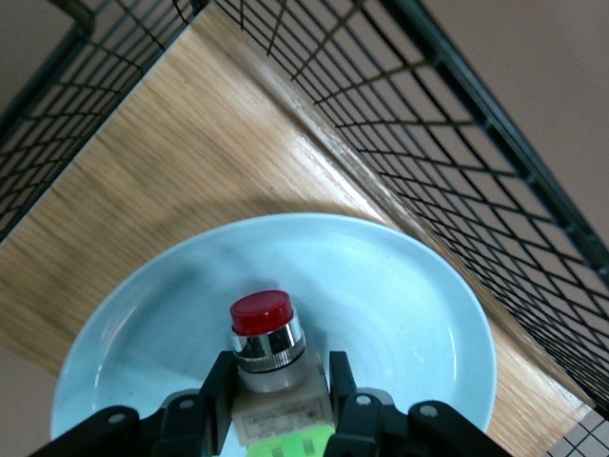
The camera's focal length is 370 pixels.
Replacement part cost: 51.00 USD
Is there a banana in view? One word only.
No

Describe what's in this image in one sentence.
A black gripper at the bottom of the view holds a push-button device over a round dish, with a wood-grain surface and black wire mesh sides around it.

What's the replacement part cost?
The replacement part costs 51.00 USD.

closer to camera: the red button at pixel [262, 315] or the light blue plate at pixel [400, 287]?
The red button, by the look of it.

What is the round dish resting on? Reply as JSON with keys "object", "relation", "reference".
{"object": "round dish", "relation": "on", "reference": "wood-grain surface"}

